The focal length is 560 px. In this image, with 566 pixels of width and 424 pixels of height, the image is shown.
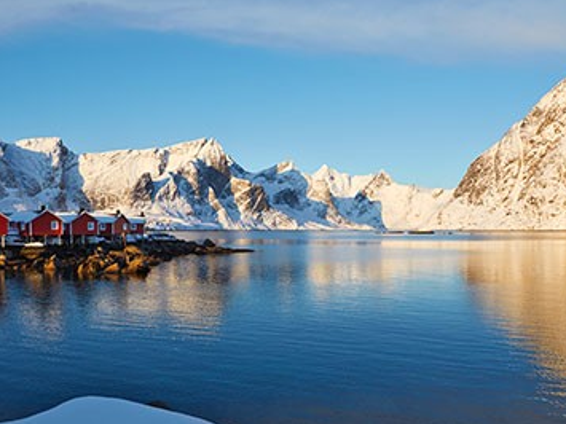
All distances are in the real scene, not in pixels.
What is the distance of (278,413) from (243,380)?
13.0ft

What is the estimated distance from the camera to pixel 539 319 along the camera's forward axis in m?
31.8

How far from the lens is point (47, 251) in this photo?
72.2m

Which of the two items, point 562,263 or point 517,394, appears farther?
point 562,263

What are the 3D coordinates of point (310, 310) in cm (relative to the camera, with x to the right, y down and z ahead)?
(178, 652, 3655)

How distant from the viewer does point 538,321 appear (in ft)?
103

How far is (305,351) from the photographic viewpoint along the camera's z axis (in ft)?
80.2

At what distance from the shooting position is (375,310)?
3618 centimetres

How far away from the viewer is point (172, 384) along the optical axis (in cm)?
1903

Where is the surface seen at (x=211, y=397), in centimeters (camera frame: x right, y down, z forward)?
(-229, 595, 1751)

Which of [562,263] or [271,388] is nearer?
[271,388]

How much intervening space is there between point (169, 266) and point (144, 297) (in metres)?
29.9

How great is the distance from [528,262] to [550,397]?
66.7 m

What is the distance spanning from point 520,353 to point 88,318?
23721 mm

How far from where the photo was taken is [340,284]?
170 feet

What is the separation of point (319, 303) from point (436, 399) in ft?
73.9

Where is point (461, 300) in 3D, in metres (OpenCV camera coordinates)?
(12.85, 6.42, 39.96)

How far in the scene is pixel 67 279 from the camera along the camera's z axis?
180 ft

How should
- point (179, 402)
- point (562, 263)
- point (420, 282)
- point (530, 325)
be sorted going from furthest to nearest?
point (562, 263) > point (420, 282) > point (530, 325) > point (179, 402)

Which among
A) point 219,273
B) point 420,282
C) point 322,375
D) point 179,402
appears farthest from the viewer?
point 219,273

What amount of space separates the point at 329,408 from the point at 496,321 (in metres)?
18.6

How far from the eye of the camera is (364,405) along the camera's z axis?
54.1ft
